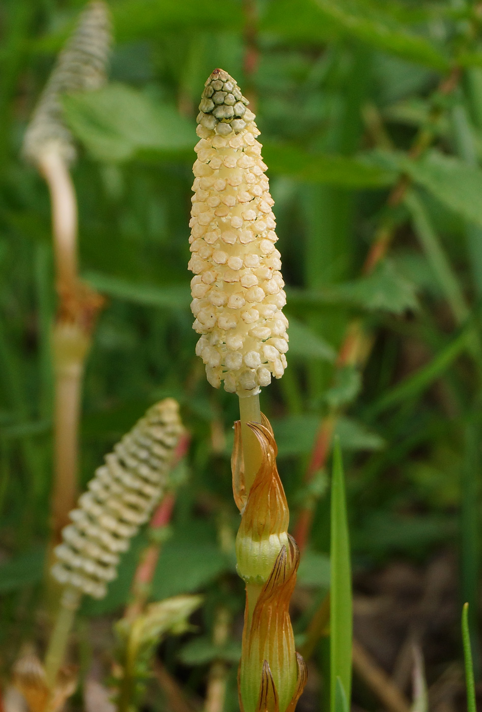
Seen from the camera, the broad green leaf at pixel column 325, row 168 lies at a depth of 13 cm.
